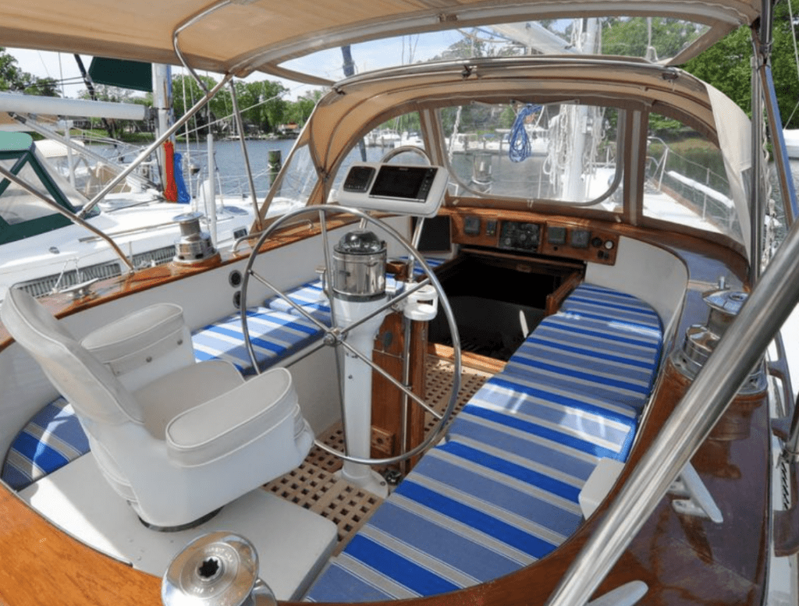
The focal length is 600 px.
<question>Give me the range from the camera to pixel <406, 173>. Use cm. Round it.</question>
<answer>163 centimetres.</answer>
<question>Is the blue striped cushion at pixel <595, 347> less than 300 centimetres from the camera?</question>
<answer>Yes.</answer>
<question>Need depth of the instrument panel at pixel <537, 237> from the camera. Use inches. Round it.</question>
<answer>112 inches.</answer>
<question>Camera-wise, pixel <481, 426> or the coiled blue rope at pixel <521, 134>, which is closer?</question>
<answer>Pixel <481, 426>.</answer>
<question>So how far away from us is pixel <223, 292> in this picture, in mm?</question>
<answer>2119 millimetres.</answer>
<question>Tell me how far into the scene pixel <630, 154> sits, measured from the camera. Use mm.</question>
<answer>2574 millimetres.</answer>
